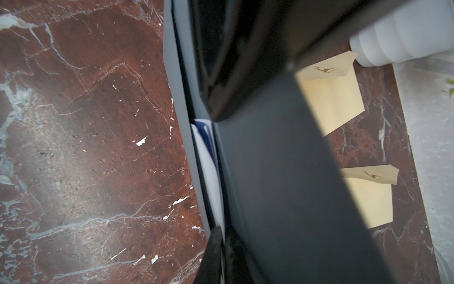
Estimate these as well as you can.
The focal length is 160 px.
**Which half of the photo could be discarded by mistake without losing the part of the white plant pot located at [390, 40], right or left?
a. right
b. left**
b. left

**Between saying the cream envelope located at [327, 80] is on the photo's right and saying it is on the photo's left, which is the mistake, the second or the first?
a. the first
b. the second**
b. the second

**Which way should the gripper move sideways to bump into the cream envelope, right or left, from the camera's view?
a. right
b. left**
a. right

